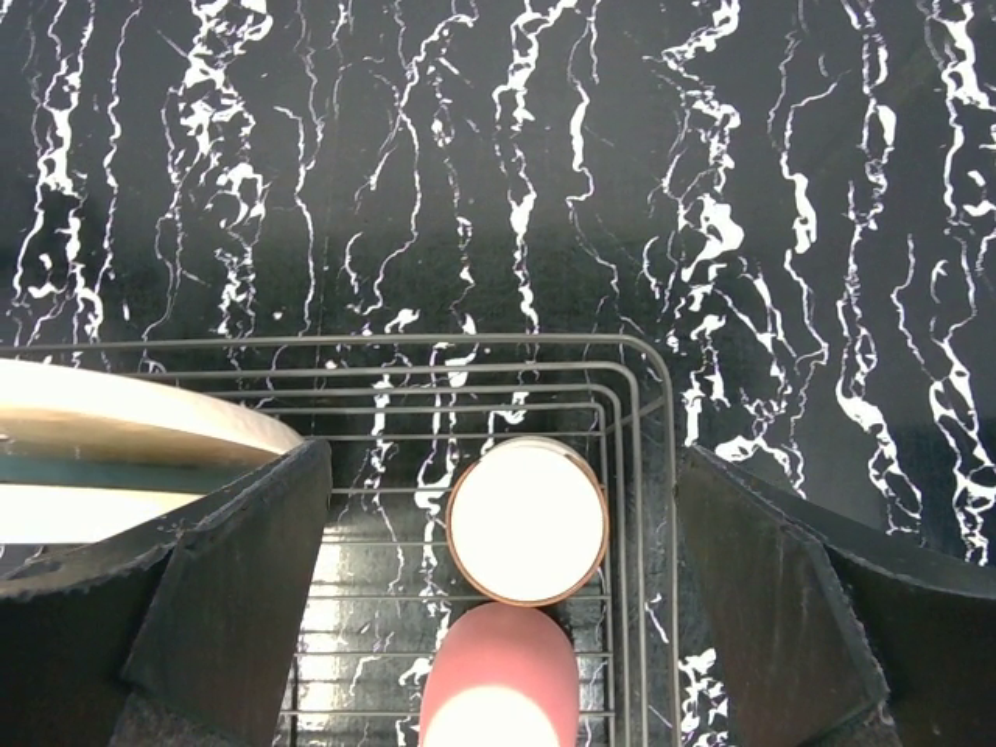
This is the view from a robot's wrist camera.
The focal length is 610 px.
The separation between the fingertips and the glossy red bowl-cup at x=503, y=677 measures 0.130 m.
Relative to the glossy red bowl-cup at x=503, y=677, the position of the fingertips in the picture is higher.
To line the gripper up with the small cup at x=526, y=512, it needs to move 0.011 m right.
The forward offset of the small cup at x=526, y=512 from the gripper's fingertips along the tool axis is 0.041 m.
